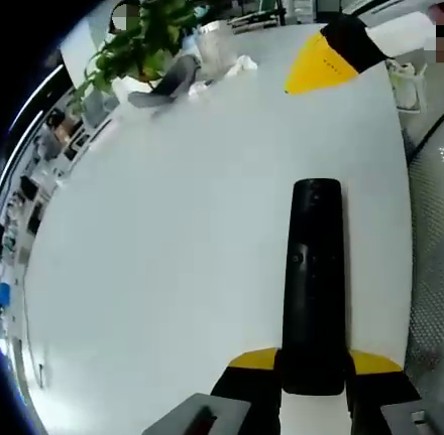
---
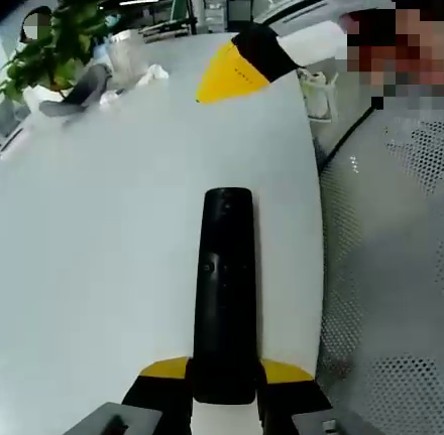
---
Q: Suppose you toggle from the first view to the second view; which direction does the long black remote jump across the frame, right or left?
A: left
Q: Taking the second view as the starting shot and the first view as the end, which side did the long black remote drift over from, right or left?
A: left
